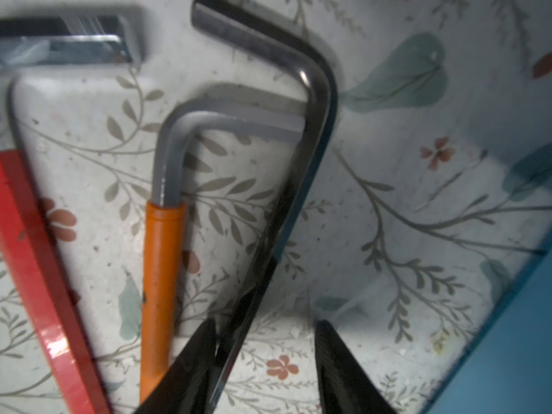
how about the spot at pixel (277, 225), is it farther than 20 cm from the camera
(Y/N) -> N
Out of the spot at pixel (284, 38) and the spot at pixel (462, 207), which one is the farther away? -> The spot at pixel (462, 207) is more distant.
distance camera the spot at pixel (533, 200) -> 8.9 cm or so.
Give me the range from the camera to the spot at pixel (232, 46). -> Depth: 6.5 cm.
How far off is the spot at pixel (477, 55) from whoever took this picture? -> Roughly 7.1 cm.
